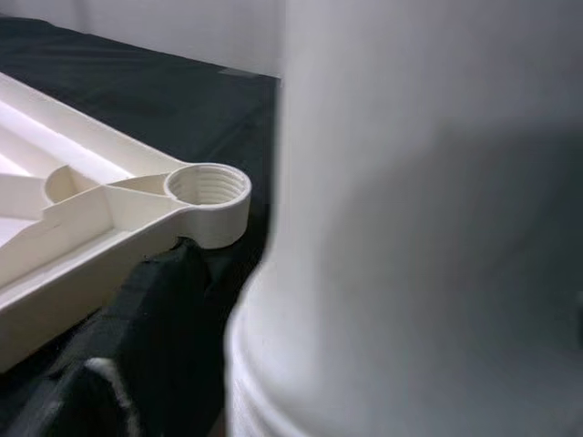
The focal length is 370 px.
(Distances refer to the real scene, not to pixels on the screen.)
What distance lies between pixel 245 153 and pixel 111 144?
0.388 feet

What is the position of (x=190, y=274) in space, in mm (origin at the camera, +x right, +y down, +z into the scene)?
(-25, 14, 90)

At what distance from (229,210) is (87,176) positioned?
4.61 inches

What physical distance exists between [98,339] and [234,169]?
0.728 feet

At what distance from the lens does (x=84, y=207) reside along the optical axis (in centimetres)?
25.3

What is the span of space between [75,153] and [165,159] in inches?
3.99

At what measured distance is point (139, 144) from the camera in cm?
29.7

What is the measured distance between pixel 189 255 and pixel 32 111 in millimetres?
365

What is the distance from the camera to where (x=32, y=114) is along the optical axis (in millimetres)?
355

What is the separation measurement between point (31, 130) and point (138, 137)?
9.0 cm

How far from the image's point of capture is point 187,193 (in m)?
0.272

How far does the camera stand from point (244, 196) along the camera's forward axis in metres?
0.256

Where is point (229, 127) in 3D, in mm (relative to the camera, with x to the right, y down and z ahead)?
(-72, -101, 413)

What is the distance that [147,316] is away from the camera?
0.220 ft

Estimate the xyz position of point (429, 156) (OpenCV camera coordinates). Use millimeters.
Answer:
(31, -14, 85)

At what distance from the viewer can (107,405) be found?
6.0 centimetres

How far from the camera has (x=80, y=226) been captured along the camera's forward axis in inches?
9.76

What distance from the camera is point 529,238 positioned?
82 millimetres
